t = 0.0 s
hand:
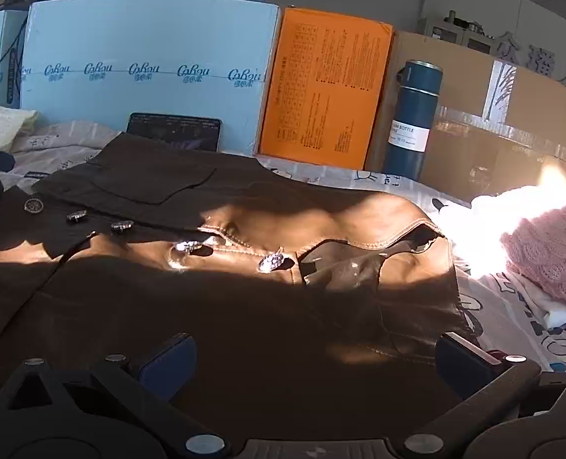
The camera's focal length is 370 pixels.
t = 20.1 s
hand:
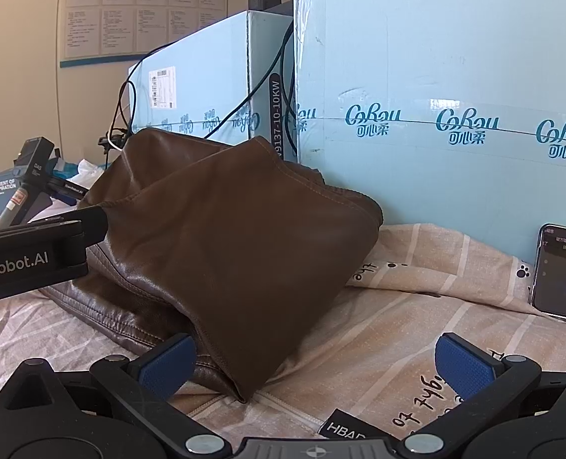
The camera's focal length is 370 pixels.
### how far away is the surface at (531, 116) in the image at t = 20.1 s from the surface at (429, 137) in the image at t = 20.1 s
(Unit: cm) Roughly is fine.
about 9 centimetres

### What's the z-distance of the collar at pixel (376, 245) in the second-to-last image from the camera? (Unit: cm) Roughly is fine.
about 36 centimetres

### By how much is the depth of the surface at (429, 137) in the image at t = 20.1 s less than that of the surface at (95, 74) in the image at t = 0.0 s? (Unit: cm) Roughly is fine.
26 centimetres

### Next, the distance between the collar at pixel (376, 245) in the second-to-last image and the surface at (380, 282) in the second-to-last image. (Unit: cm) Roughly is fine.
about 8 centimetres

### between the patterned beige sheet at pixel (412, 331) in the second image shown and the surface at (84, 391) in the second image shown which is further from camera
the patterned beige sheet at pixel (412, 331) in the second image shown

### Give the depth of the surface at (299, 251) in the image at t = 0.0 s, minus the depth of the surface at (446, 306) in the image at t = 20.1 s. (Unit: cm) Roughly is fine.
8 centimetres

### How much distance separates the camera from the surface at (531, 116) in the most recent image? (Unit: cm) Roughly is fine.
about 24 centimetres

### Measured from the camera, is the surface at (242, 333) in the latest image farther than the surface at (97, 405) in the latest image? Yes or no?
yes

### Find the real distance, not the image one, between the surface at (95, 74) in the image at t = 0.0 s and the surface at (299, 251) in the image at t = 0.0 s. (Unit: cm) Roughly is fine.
about 52 centimetres

